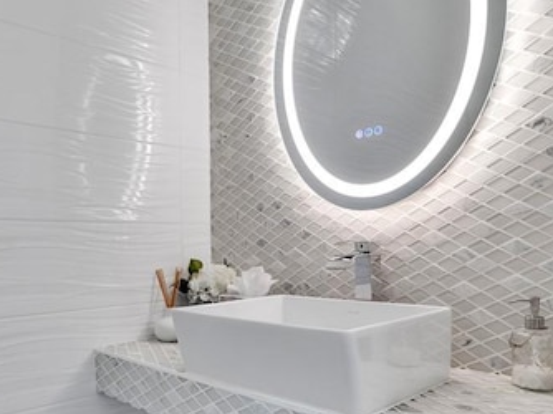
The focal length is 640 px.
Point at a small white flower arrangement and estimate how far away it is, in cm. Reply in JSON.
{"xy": [222, 282], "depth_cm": 154.9}
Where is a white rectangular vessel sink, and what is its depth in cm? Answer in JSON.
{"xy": [320, 348], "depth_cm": 98.8}
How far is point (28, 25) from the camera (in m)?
1.370
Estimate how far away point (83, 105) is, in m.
1.461
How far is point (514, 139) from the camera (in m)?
1.160
